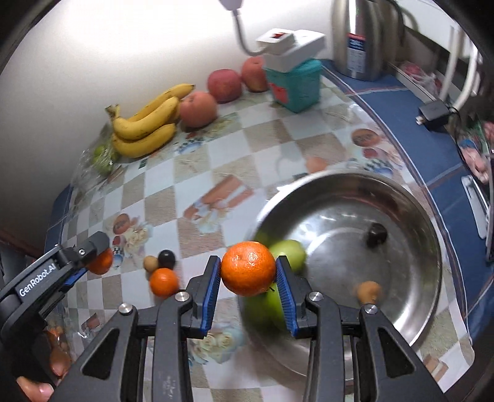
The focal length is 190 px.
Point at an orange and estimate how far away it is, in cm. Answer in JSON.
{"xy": [247, 265], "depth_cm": 10.5}
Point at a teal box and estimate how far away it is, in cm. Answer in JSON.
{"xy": [295, 88], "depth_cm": 24.1}
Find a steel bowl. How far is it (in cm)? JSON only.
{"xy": [328, 211], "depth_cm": 21.2}
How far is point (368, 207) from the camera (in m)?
0.197
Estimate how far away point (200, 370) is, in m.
0.173
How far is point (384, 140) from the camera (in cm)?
22.3
